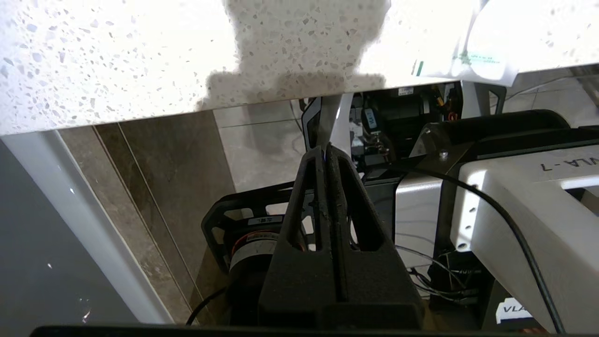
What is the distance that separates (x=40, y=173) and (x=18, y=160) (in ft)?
0.117

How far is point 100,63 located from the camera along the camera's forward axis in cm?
19.5

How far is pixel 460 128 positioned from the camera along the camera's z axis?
43.2 centimetres

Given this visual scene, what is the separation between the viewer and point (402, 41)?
18.9 cm

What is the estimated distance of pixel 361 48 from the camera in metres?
0.191

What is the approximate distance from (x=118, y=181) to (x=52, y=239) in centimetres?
19.7

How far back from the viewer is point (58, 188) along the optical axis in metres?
0.529

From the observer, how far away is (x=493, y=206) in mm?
315

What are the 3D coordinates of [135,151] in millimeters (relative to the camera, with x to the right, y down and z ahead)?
(-331, -40, 609)

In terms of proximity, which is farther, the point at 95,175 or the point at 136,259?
the point at 136,259

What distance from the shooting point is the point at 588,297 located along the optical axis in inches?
8.70

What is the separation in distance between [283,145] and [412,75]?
3.349ft

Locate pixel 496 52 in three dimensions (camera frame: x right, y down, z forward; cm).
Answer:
(12.2, -7.3, 18.5)

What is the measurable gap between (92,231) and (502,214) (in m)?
0.677

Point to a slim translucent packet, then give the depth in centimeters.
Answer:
(484, 55), 18.6 centimeters

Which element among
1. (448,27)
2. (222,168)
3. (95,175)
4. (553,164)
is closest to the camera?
(448,27)

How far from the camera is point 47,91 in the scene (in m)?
0.204

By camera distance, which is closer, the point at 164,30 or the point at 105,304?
the point at 164,30
